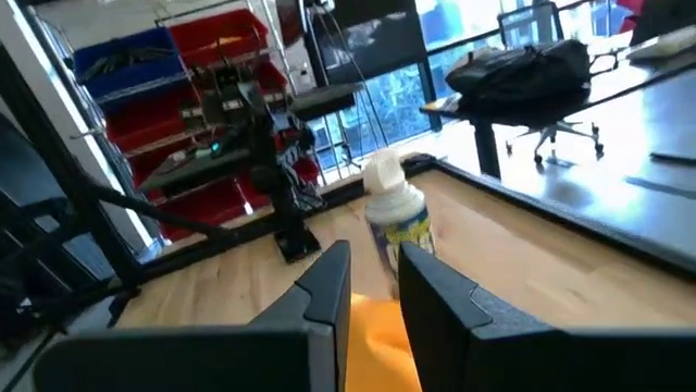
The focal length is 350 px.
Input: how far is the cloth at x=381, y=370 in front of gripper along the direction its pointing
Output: 0.147 m
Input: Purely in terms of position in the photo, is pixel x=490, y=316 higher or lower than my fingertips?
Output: lower
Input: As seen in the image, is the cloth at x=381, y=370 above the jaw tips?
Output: no
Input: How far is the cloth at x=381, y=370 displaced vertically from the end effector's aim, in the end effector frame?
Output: 0.204 m down
